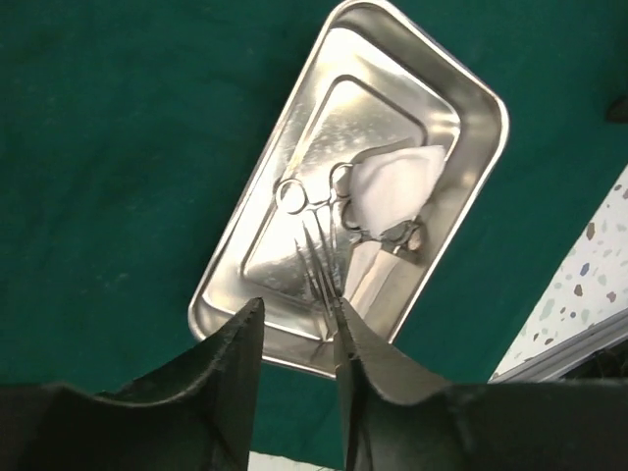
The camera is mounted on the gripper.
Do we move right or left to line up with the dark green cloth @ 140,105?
left

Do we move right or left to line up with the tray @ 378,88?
right

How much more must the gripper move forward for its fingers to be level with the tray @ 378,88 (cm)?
19.0

